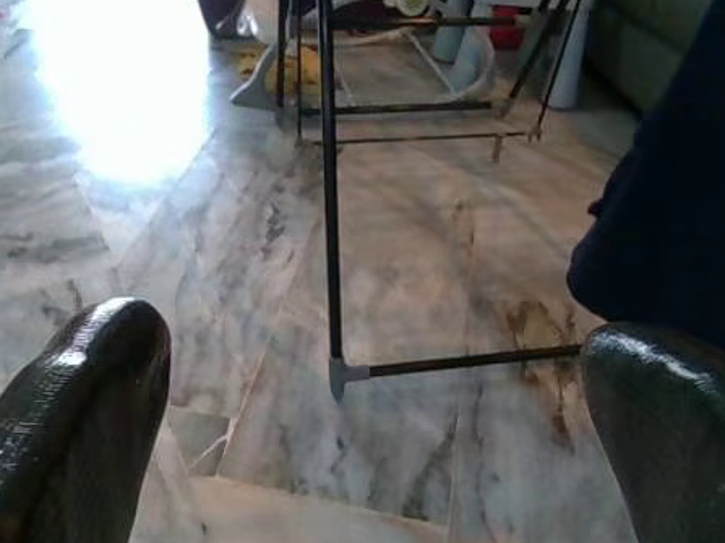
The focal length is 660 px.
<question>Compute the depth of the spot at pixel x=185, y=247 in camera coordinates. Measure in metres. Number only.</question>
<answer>1.149</answer>
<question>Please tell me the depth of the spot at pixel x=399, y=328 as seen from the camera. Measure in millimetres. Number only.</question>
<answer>1044</answer>
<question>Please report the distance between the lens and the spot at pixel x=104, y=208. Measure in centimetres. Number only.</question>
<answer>121.0</answer>
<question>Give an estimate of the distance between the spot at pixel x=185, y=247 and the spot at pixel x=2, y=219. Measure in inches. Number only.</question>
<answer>13.6</answer>
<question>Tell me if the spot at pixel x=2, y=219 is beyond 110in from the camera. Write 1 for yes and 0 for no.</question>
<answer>0</answer>
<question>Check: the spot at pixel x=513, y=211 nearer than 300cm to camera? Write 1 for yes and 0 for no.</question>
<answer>1</answer>
